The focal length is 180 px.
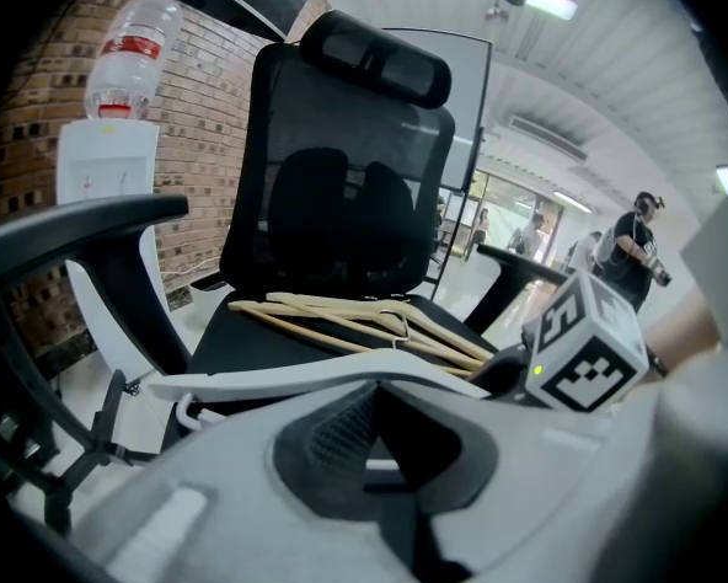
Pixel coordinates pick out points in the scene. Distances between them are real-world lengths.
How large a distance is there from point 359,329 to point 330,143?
0.339m

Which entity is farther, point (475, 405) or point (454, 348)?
point (454, 348)

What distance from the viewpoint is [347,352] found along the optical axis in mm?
237

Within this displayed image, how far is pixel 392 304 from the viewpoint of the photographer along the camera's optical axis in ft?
1.222

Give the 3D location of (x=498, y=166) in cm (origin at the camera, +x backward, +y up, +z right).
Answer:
(-342.8, 309.7, 330.4)

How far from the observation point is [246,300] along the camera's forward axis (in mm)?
281

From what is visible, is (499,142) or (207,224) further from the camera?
(499,142)

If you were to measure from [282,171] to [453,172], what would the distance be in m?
0.681

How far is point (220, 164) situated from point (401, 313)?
118.9cm

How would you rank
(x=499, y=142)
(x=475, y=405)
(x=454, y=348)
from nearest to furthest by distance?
(x=475, y=405)
(x=454, y=348)
(x=499, y=142)

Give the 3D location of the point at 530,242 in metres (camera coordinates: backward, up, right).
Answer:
(-2.632, 0.894, 3.039)

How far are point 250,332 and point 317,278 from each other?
0.585 ft

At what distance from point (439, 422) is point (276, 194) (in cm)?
36.4

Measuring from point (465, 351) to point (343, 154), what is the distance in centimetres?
41.6

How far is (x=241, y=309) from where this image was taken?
0.250m

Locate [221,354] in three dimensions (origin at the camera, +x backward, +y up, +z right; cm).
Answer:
(-17.6, -7.2, -16.2)

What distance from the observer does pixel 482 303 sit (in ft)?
1.164

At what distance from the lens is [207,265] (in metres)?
0.887

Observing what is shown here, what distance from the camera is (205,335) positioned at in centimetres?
19.0

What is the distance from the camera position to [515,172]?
332.8 cm

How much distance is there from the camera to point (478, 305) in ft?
1.188

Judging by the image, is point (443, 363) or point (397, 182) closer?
point (443, 363)

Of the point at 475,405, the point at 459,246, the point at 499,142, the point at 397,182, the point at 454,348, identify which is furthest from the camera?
the point at 459,246
